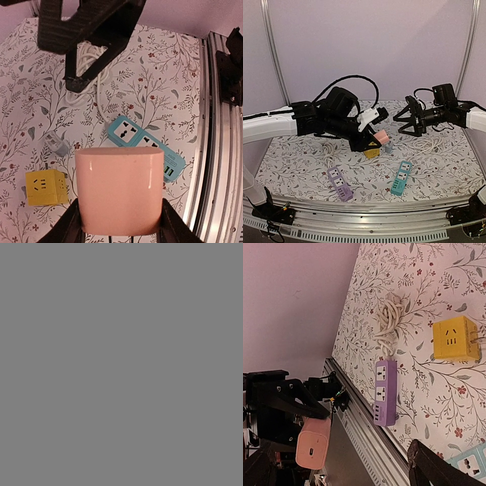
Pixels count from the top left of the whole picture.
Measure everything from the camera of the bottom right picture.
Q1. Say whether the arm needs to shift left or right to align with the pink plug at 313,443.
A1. left

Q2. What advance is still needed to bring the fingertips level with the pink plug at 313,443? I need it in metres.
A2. 0.036

